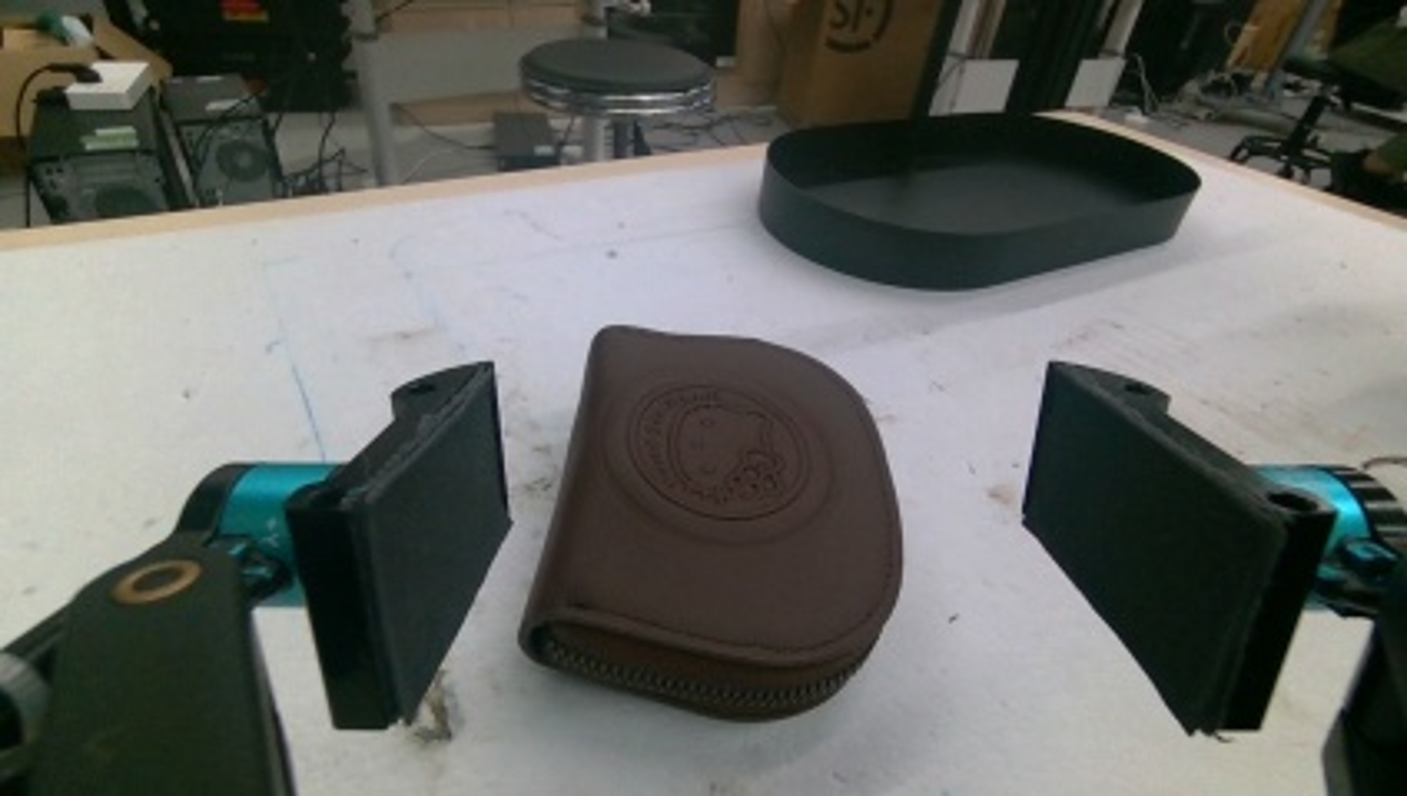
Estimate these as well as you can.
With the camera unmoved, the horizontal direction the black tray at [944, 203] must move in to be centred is left.
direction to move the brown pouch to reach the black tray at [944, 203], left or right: right
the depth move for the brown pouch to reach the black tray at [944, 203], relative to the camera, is farther
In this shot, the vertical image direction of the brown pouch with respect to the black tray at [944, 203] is down.
